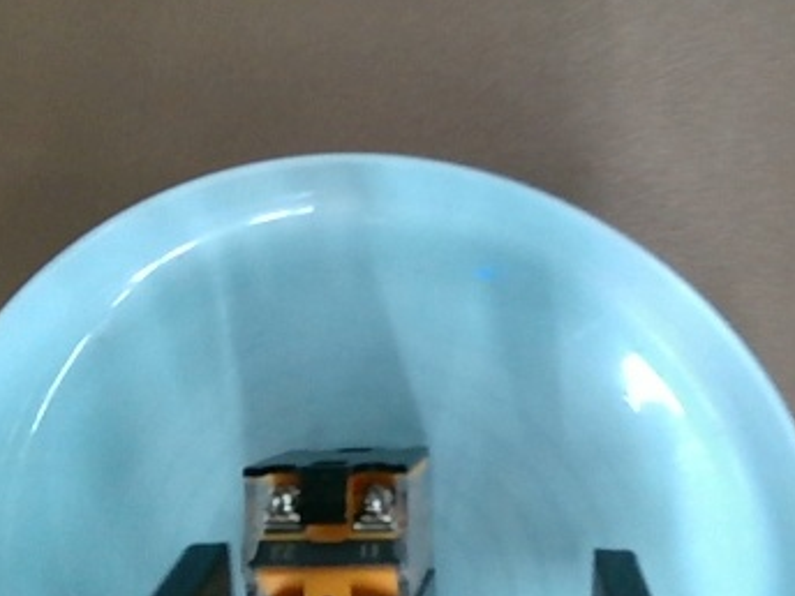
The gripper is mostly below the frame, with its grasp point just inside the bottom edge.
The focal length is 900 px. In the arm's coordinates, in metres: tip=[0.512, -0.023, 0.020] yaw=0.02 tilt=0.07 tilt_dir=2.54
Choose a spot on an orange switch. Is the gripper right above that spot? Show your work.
Orange switch: pixel (340, 587)
Where the gripper would land: (418, 592)
Gap right in the picture: about -0.011 m
Gap up in the picture: about 0.006 m
Picture right, in the arm's axes = (cos(yaw), sin(yaw)) = (cos(0.02), sin(0.02)) = (1.000, 0.020)
Picture up, in the arm's axes = (-sin(yaw), cos(yaw)) = (-0.020, 1.000)
Move = gap right * picture right + gap up * picture up = -0.011 * (1.000, 0.020) + 0.006 * (-0.020, 1.000) = (-0.011, 0.006) m
New position = tip + move = (0.512, -0.023) + (-0.011, 0.006) = (0.501, -0.017) m
Distance to move = sqrt((-0.011)^2 + 0.006^2) = 0.013 m
Lined up (within 0.02 m)? 0.013 < 0.02, so yes
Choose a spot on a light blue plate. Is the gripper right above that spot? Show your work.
Light blue plate: pixel (495, 380)
Where the gripper would land: (418, 592)
Gap right in the picture: about 0.015 m
Gap up in the picture: about 0.036 m
Picture right, in the arm's axes = (cos(yaw), sin(yaw)) = (cos(0.02), sin(0.02)) = (1.000, 0.020)
Picture up, in the arm's axes = (-sin(yaw), cos(yaw)) = (-0.020, 1.000)
Move = gap right * picture right + gap up * picture up = 0.015 * (1.000, 0.020) + 0.036 * (-0.020, 1.000) = (0.014, 0.036) m
New position = tip + move = (0.512, -0.023) + (0.014, 0.036) = (0.526, 0.013) m
Distance to move = sqrt(0.014^2 + 0.036^2) = 0.039 m
Lined up (within 0.02 m)? 0.039 >= 0.02, so no
